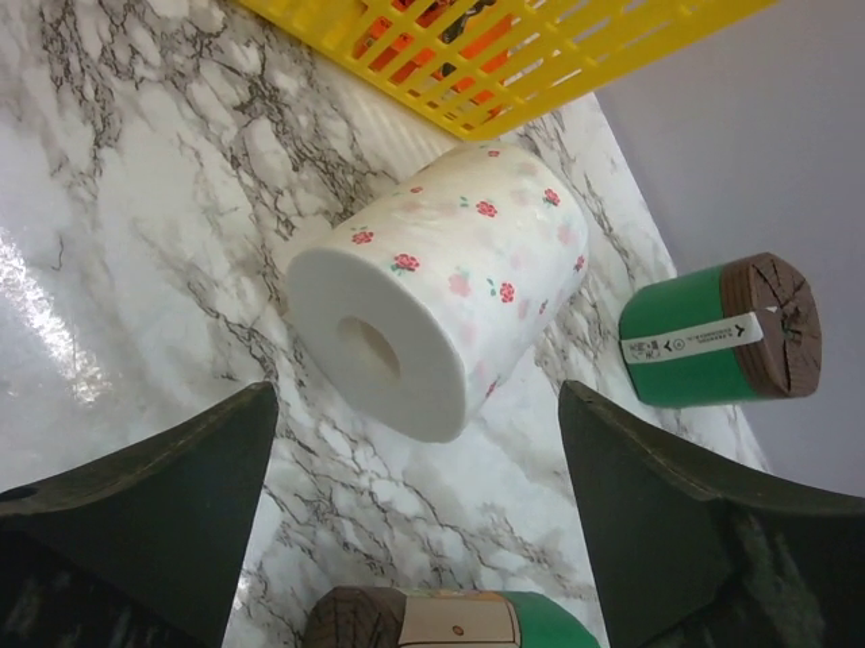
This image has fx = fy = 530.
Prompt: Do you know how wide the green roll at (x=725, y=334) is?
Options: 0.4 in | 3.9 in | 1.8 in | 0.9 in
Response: 3.9 in

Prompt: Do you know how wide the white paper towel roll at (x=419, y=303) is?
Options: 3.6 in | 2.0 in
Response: 3.6 in

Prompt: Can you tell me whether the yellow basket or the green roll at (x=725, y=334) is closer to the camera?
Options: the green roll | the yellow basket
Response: the yellow basket

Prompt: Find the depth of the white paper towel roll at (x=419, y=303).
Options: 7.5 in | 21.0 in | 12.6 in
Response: 7.5 in

